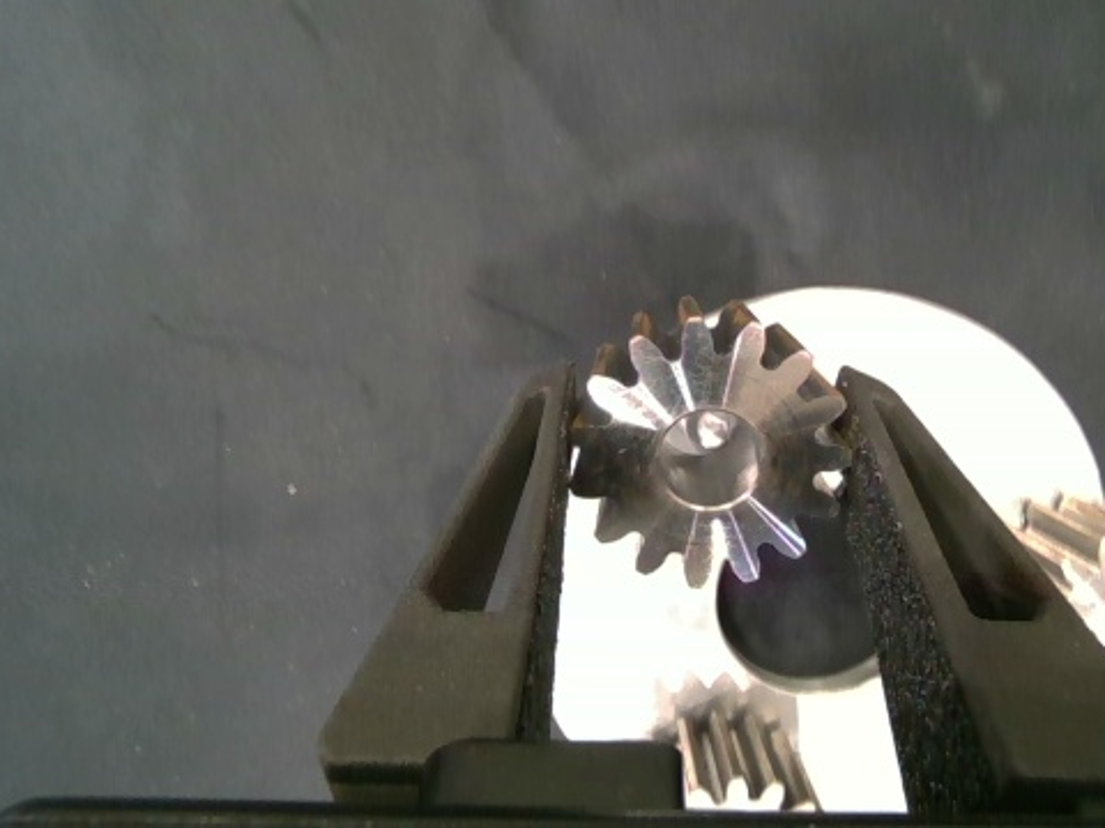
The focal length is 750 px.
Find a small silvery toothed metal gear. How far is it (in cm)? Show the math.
Position in the image: (703, 440)
Edge pixels: (681, 553), (747, 312)
Apparent size = √((747 - 681)² + (553 - 312)²) = 250 px
Real size ≈ 3.8 cm
Depth = focal length × real size / apparent size = 750 × 3.8 / 250 = 11.4 cm
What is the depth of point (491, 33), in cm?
15.5
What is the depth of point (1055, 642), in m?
0.07
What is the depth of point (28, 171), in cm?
15.3
